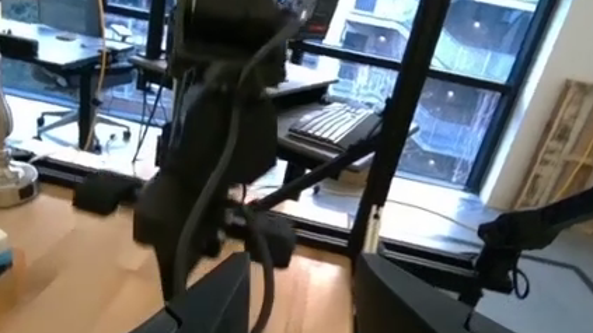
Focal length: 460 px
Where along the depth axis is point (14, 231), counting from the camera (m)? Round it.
0.7 m.

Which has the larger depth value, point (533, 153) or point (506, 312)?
Point (533, 153).

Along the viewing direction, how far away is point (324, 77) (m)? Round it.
1.7 m.

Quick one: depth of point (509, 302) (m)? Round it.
2.4 m.

